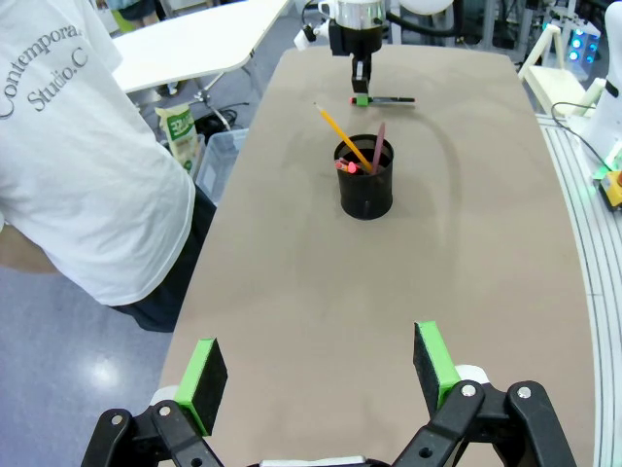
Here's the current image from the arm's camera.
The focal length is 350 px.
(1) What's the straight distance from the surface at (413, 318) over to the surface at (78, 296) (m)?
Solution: 1.958 meters
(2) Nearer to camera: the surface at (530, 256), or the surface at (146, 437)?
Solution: the surface at (146, 437)
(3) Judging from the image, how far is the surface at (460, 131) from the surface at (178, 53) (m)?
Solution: 0.928 meters
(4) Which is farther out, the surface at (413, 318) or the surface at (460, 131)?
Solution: the surface at (460, 131)
